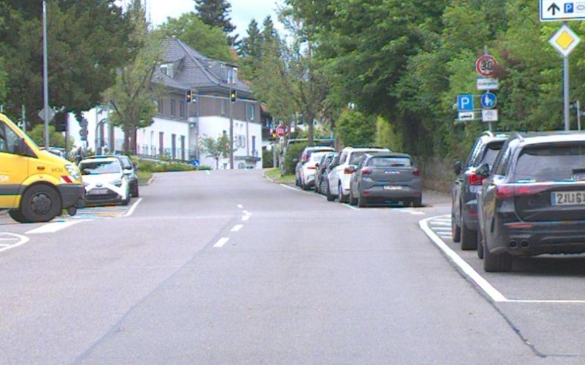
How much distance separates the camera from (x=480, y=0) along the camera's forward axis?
7811cm

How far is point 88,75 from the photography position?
79.7 m

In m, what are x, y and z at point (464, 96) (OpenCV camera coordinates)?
(5.19, -2.58, 76.82)

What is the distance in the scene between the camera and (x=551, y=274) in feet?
88.7

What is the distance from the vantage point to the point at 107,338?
18109mm

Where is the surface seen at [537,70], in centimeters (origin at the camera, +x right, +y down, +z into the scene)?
(661, -303, 6872)

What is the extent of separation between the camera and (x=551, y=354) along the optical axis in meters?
17.0

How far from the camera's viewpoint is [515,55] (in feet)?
227

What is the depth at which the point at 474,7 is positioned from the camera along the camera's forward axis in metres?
77.0

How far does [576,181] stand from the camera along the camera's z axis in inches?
1040

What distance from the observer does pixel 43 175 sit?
50.3 m
